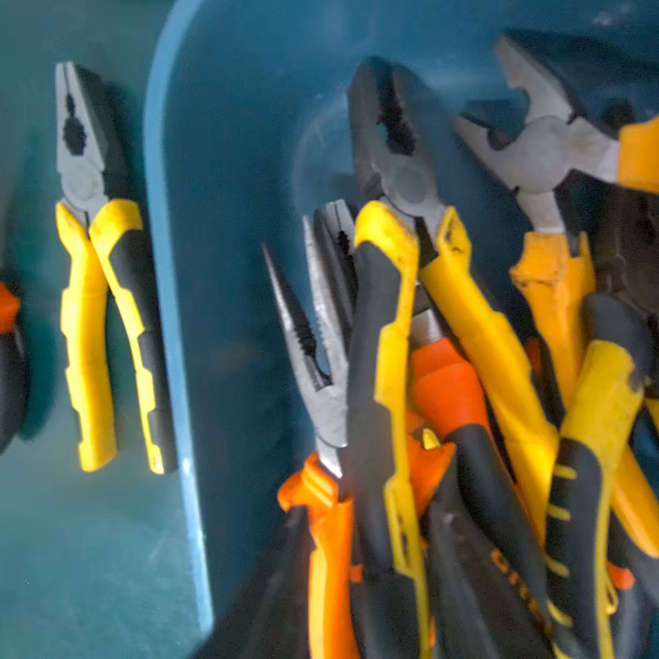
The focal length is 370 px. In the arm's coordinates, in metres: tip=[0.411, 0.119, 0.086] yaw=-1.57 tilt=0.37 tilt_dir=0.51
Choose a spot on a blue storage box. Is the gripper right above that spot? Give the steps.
Blue storage box: at (248, 158)
Going straight down, the gripper lands at: (378, 536)
Error right in the image ≈ -0.048 m
Error up in the image ≈ 0.095 m
Image right, in the arm's axes = (cos(yaw), sin(yaw)) = (cos(-1.57), sin(-1.57)) = (0.001, -1.000)
Image up, in the arm's axes = (-sin(yaw), cos(yaw)) = (1.000, 0.001)
Move = error right × image right + error up × image up = -0.048 × (0.001, -1.000) + 0.095 × (1.000, 0.001) = (0.095, 0.048) m
New position = tip + move = (0.411, 0.119) + (0.095, 0.048) = (0.506, 0.167) m
Length of the move = √(0.095² + 0.048²) = 0.106 m
Lined up (within 0.02 m)? 0.106 ≥ 0.02, so no
